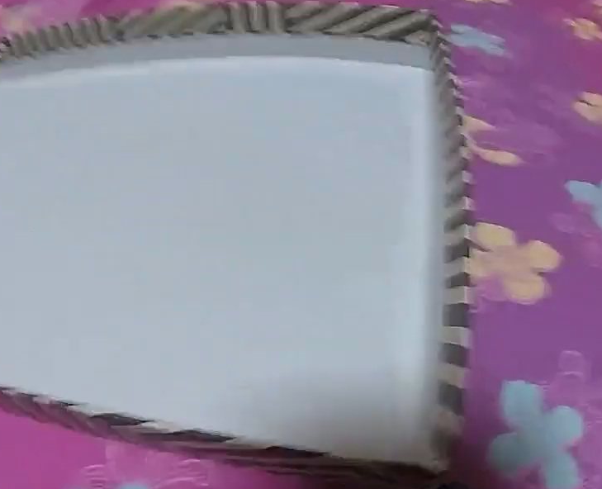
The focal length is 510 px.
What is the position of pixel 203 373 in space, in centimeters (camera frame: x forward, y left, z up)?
(16.6, 3.3, -4.3)

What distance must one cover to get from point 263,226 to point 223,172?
38mm

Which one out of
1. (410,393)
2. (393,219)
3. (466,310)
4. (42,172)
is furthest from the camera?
(42,172)

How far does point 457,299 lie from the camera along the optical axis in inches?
5.44

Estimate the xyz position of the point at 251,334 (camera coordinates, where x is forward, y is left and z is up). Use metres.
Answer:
(0.175, 0.017, -0.031)

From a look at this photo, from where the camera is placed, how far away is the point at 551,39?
31.4 cm

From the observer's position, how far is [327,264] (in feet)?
0.631

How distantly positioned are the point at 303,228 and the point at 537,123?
14.9 centimetres

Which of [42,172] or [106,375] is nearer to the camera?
[106,375]

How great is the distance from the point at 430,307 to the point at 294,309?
4.9cm

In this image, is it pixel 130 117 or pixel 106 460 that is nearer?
pixel 106 460

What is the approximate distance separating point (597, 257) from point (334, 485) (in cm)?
14.7

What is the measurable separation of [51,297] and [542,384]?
0.627 feet

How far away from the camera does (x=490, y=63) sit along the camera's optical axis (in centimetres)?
28.7

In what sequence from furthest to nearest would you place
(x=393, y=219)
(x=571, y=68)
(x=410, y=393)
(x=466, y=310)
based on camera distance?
(x=571, y=68) > (x=393, y=219) > (x=410, y=393) > (x=466, y=310)

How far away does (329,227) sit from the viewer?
20.4 cm

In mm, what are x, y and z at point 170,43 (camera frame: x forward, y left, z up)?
(285, 72, 124)

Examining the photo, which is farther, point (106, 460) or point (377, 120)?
point (377, 120)

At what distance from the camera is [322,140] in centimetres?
23.6

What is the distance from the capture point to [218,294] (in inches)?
7.32

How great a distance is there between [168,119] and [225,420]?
0.537 feet

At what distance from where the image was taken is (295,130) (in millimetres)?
242

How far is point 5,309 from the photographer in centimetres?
18.7
